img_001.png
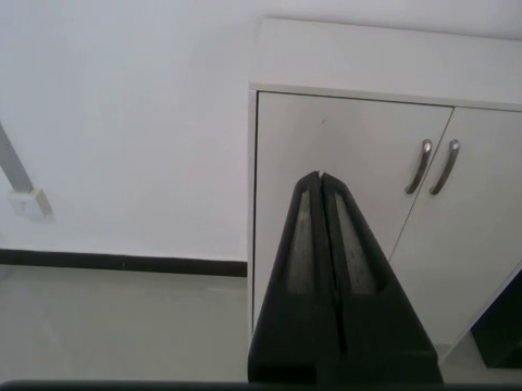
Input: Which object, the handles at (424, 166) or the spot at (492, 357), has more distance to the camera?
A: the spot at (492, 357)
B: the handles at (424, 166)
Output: A
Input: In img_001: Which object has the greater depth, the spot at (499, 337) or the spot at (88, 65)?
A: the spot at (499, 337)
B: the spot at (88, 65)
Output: A
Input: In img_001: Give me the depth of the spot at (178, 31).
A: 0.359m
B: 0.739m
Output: B
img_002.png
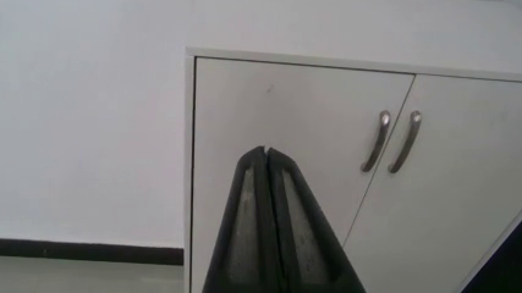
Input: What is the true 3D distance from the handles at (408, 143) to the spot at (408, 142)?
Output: 0.002m.
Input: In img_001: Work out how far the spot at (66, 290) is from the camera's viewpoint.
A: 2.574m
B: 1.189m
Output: B
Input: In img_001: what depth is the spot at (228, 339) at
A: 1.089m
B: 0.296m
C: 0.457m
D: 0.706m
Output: A
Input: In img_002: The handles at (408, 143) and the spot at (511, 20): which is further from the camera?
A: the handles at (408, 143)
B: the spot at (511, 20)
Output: B
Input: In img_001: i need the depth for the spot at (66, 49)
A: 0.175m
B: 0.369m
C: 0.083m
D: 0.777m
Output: D
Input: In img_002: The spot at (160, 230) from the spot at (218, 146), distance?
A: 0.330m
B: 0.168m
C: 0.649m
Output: C
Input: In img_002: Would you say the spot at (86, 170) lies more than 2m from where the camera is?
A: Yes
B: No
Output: B
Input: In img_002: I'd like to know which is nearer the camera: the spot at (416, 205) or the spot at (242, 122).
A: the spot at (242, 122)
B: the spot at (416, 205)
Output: A
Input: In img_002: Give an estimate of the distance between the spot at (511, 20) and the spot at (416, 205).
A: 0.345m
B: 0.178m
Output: A
